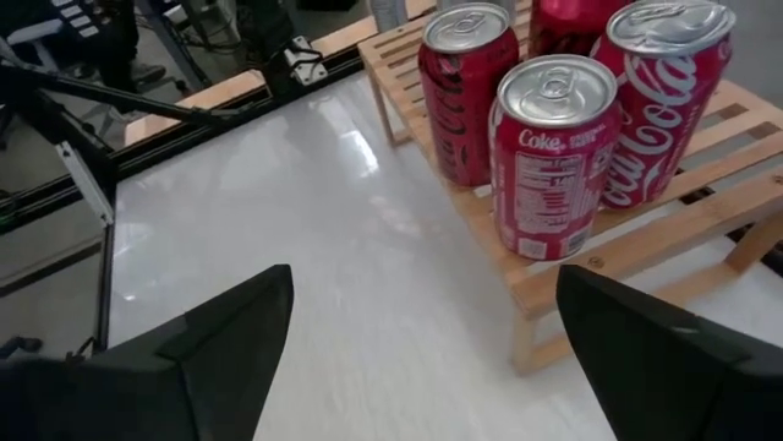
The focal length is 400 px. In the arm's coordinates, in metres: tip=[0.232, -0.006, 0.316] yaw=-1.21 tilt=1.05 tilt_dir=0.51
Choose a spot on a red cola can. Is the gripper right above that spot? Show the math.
Red cola can: at (556, 112)
Spot straight below the gripper: below the picture
Error right in the picture ≈ 0.060 m
Error up in the picture ≈ 0.103 m
Picture right, in the arm's axes = (cos(yaw), sin(yaw)) = (cos(-1.21), sin(-1.21)) = (0.353, -0.936)
Picture up, in the arm's axes = (-sin(yaw), cos(yaw)) = (0.936, 0.353)
Move = error right · picture right + error up · picture up = 0.060 · (0.353, -0.936) + 0.103 · (0.936, 0.353) = (0.118, -0.020) m
Target = tip + move = (0.232, -0.006) + (0.118, -0.020) = (0.350, -0.026) m
Distance to move = √(0.118² + (-0.020)²) = 0.120 m
Lined up (within 0.02 m)? 0.120 ≥ 0.02, so no
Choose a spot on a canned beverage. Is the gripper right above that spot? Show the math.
Canned beverage: at (664, 44)
Spot straight below the gripper: below the picture
Error right in the picture ≈ 0.118 m
Error up in the picture ≈ 0.133 m
Picture right, in the arm's axes = (cos(yaw), sin(yaw)) = (cos(-1.21), sin(-1.21)) = (0.353, -0.936)
Picture up, in the arm's axes = (-sin(yaw), cos(yaw)) = (0.936, 0.353)
Move = error right · picture right + error up · picture up = 0.118 · (0.353, -0.936) + 0.133 · (0.936, 0.353) = (0.166, -0.063) m
Target = tip + move = (0.232, -0.006) + (0.166, -0.063) = (0.398, -0.069) m
Distance to move = √(0.166² + (-0.063)²) = 0.178 m
Lined up (within 0.02 m)? 0.178 ≥ 0.02, so no
